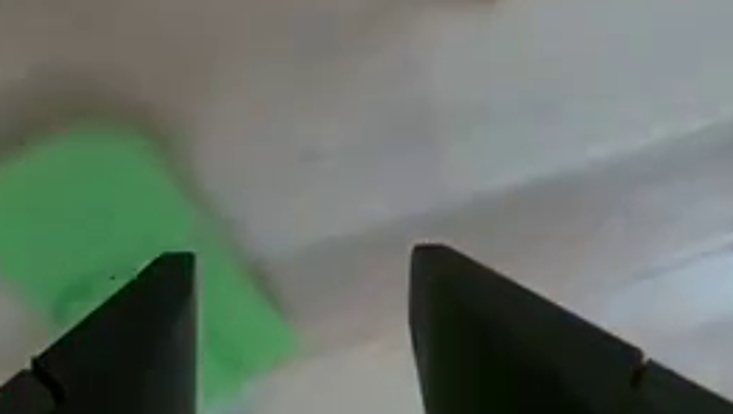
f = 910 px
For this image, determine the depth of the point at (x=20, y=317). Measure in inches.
I'd estimate 6.0in.
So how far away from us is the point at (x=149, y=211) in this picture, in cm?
It's about 14.5cm away.
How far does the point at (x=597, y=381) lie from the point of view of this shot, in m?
0.076m from the camera.
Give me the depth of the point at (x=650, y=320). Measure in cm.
Looks like 20.0cm.
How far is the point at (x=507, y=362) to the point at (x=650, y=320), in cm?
~12.7cm
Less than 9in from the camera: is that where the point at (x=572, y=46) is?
yes
